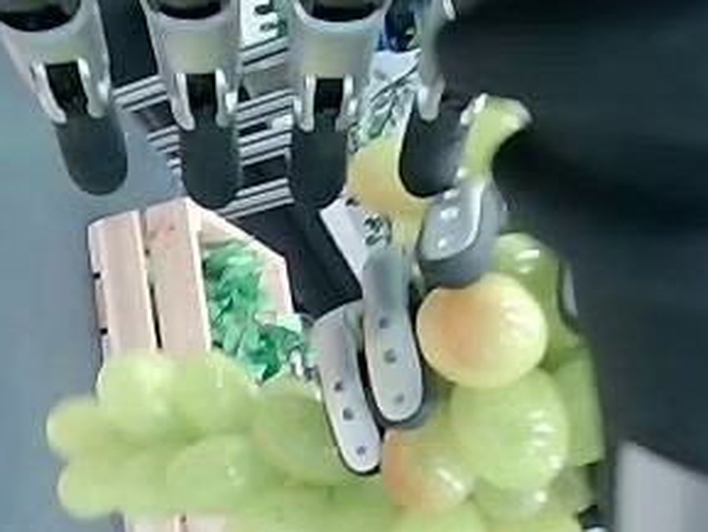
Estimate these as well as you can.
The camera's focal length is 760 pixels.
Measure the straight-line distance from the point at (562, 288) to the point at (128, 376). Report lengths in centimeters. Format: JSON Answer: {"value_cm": 10.6}
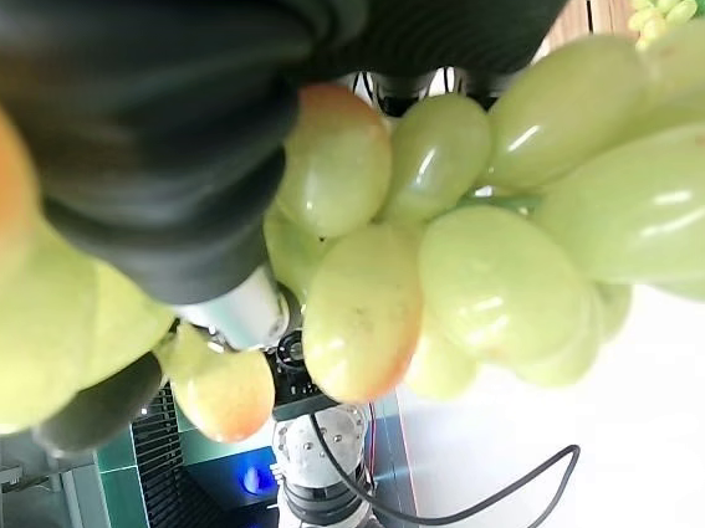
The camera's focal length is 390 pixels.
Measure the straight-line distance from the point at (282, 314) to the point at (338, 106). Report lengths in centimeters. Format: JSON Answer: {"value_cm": 5.1}
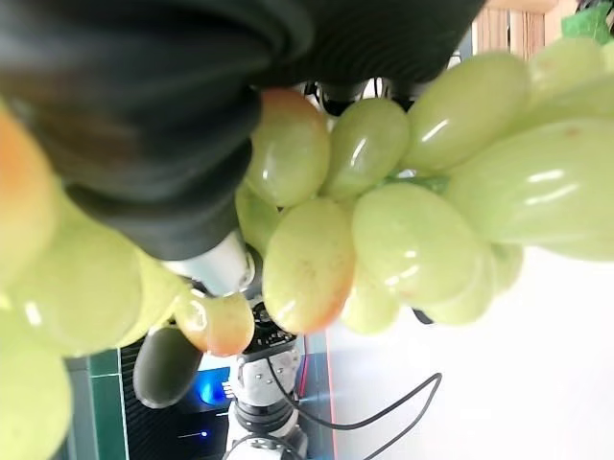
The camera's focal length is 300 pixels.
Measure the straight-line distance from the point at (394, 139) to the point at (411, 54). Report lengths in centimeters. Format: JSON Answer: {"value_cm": 2.0}
